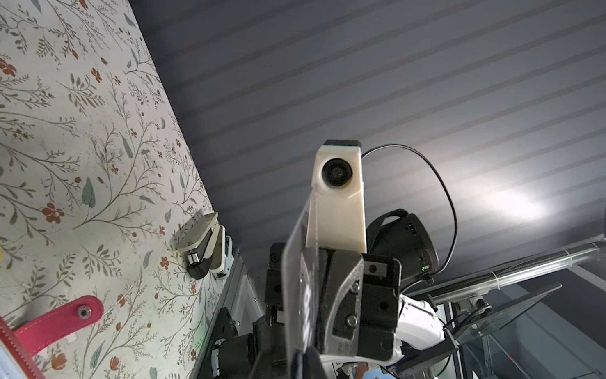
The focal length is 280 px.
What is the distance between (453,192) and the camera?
0.70 m

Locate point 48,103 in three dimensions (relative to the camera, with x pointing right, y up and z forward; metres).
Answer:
(-0.255, 0.080, 0.266)

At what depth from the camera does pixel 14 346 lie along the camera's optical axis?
16.7 centimetres

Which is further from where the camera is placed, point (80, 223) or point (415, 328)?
point (415, 328)

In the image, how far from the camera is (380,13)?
0.60 m

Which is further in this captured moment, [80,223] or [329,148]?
[80,223]

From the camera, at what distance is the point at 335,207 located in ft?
0.68

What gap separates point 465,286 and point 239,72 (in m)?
0.75

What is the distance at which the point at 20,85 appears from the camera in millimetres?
243

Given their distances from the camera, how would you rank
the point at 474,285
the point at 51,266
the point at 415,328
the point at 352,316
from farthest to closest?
1. the point at 474,285
2. the point at 415,328
3. the point at 51,266
4. the point at 352,316

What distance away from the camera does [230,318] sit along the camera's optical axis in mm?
514

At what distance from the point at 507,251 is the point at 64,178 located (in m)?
0.93

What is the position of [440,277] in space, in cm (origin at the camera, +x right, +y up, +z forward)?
(36.7, -22.3, 75.5)

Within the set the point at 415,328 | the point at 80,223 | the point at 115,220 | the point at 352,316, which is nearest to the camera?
the point at 352,316

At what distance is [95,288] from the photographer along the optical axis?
0.25 m

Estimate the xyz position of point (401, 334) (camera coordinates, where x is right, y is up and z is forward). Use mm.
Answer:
(145, -201, 408)

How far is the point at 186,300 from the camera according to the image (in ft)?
1.30

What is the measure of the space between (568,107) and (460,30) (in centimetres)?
30.6

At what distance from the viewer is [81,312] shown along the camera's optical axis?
0.19 m

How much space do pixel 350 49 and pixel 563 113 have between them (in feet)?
1.67

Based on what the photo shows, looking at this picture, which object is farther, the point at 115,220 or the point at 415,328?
the point at 415,328

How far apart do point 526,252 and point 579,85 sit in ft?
1.25

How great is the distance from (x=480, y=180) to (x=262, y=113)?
0.54 m
